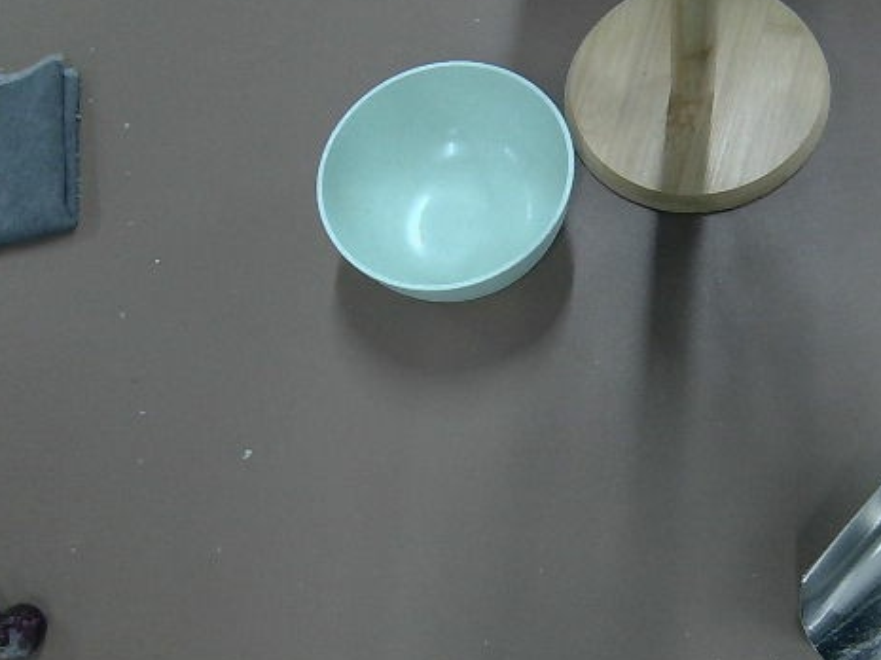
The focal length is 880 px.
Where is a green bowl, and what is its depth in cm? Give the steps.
Pixel: (444, 184)
Opposite edges: (392, 286), (501, 69)
Span in pixels = √((501 - 392)² + (286 - 69)²) = 243 px
True span ≈ 13.0 cm
Depth = focal length · true span / span in pixels = 880 · 13.0 / 243 = 47.1 cm
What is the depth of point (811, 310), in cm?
46.6
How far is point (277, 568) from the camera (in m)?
0.458
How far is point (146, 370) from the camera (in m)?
0.501
